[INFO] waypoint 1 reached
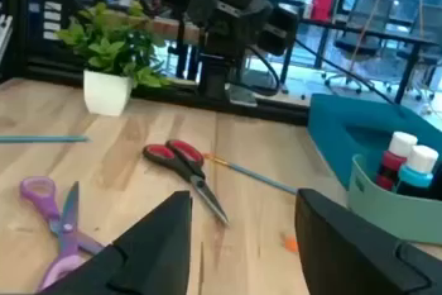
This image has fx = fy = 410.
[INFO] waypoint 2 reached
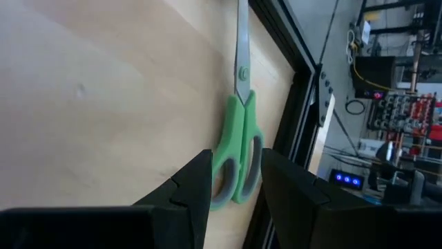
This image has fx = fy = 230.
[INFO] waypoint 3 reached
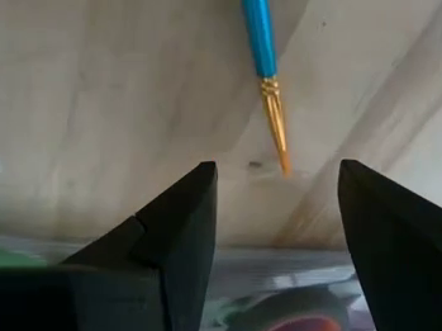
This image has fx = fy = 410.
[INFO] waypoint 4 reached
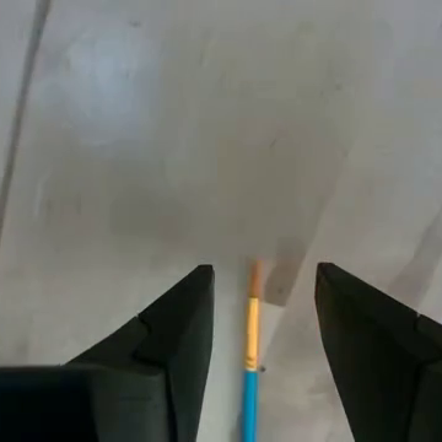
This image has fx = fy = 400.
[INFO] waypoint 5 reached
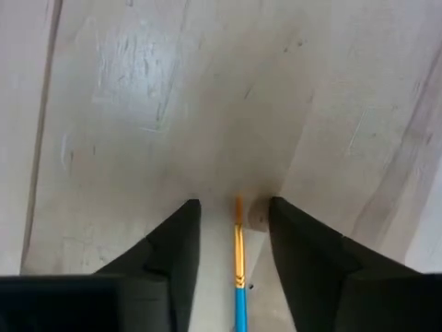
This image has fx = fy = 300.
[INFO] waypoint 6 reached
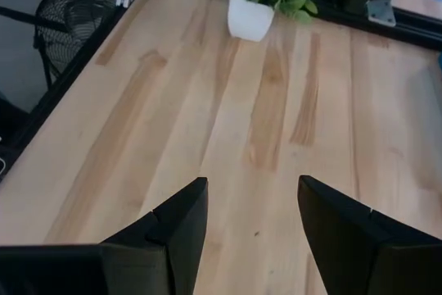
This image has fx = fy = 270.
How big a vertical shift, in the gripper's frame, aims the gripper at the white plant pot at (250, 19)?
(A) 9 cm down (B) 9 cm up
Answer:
B
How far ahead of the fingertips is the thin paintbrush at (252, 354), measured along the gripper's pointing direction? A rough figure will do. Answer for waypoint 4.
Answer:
1 cm
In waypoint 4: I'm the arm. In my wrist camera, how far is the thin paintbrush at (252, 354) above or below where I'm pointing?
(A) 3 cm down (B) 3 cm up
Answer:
A
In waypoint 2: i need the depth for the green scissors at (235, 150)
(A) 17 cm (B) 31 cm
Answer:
A
